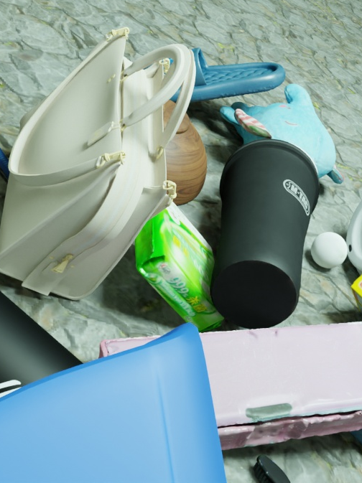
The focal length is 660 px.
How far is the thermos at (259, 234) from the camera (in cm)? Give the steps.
Edge pixels: (279, 140), (242, 326)
True size parallel to the image plane ≈ 18.0 cm
Apparent size = √((279 − 242)² + (326 − 140)²) = 190 px
Depth = focal length × true size / apparent size = 660 × 18.0 / 190 = 62.5 cm
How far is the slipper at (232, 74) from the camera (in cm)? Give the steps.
Edge pixels: (196, 74), (285, 76)
True size parallel to the image plane ≈ 11.0 cm
Apparent size = √((285 − 196)² + (76 − 74)²) = 89 px
Depth = focal length × true size / apparent size = 660 × 11.0 / 89 = 81.6 cm
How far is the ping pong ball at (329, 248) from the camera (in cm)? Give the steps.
Edge pixels: (310, 250), (348, 250)
True size parallel to the image plane ≈ 4.3 cm
Apparent size = 348 − 310 = 38 px
Depth = focal length × true size / apparent size = 660 × 4.3 / 38 = 74.7 cm
